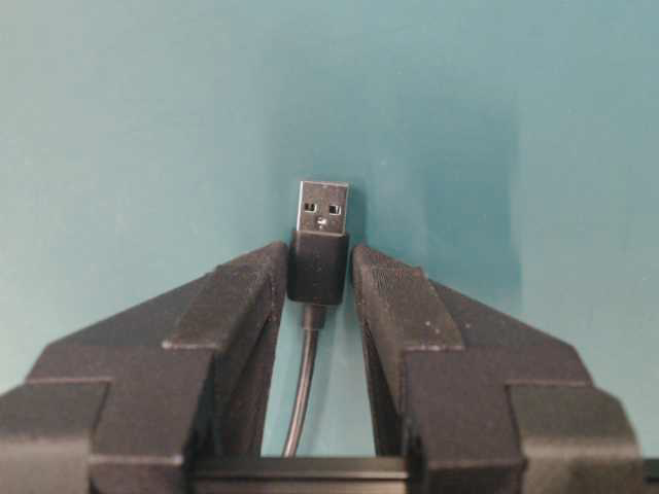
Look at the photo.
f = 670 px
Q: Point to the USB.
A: (321, 242)
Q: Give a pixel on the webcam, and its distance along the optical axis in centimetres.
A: Not found
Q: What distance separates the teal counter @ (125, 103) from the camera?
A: 15cm
